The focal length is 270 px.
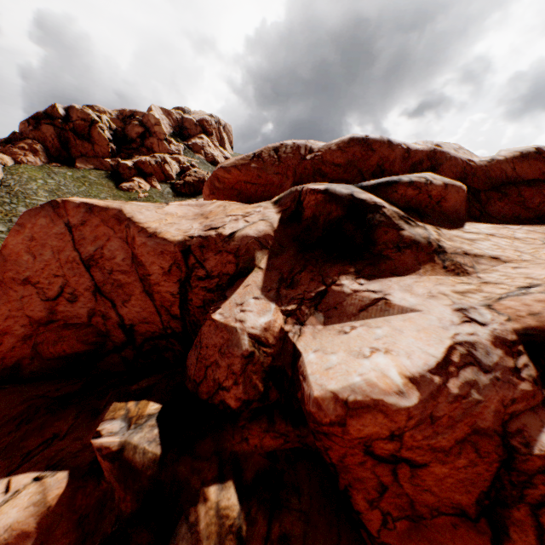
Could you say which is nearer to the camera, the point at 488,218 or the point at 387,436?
the point at 387,436

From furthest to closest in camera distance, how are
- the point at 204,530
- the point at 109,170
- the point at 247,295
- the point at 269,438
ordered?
the point at 109,170, the point at 247,295, the point at 269,438, the point at 204,530

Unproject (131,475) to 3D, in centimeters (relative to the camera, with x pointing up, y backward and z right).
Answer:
(-702, -941, -487)

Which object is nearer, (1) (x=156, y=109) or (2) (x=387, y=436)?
(2) (x=387, y=436)

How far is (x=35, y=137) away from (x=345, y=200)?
213ft

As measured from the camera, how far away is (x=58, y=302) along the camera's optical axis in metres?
17.6

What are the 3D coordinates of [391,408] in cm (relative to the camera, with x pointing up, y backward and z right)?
(-373, -748, 326)

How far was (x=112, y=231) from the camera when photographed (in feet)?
57.8

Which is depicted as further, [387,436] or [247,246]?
[247,246]

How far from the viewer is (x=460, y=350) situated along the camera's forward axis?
8.58 meters

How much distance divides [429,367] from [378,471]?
11.8ft

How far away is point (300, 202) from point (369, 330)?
9708 millimetres

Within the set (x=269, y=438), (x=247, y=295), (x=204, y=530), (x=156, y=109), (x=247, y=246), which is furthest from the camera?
(x=156, y=109)

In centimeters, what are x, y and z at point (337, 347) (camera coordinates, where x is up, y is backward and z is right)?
(-288, -1054, 252)

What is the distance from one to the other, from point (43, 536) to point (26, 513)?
41.7 inches

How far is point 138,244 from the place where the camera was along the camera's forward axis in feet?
52.9

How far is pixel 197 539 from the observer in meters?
8.30

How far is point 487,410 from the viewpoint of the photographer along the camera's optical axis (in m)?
7.67

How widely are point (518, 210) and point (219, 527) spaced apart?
930 inches

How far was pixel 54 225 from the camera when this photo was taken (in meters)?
17.6

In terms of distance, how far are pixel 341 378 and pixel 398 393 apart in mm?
1699

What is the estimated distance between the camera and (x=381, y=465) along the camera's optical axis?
8312mm

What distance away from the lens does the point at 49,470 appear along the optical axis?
1109 cm
